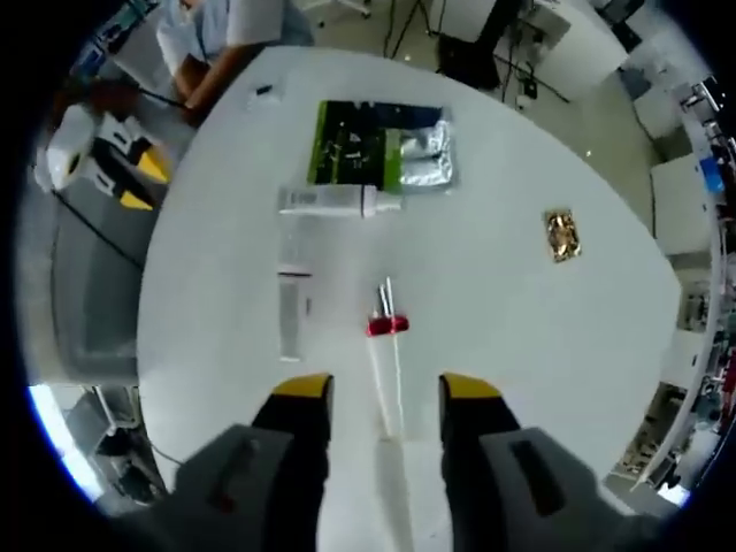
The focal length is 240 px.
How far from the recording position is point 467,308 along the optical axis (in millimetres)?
236

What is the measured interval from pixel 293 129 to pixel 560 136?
1.66 meters

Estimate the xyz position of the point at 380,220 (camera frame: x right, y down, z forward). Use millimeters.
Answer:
(-4, -48, 234)

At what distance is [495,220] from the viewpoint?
0.24 m

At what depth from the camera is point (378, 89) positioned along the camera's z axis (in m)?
0.24

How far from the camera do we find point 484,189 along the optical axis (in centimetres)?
24.1

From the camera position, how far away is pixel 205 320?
220 mm

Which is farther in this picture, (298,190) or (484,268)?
(484,268)

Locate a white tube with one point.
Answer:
(337, 202)

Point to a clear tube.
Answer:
(291, 305)

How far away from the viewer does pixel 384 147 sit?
23.3cm

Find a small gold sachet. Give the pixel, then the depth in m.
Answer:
[561, 232], 0.245 m

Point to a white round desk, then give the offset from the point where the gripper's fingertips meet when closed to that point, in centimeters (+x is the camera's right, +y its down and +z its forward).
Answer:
(552, 345), offset (20.2, 4.2, 11.3)

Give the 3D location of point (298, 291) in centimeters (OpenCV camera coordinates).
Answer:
(-7.4, 1.9, 20.0)

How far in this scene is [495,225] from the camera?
240mm

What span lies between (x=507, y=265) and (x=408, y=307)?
4.67 inches

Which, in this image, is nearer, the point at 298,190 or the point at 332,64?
the point at 298,190

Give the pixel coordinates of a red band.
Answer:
(389,326)

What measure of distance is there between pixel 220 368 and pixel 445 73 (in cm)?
146.2

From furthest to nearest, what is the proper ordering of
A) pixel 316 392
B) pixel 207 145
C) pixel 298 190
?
pixel 207 145 → pixel 298 190 → pixel 316 392

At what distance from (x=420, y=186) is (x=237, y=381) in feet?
0.98

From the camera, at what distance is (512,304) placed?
9.39 inches
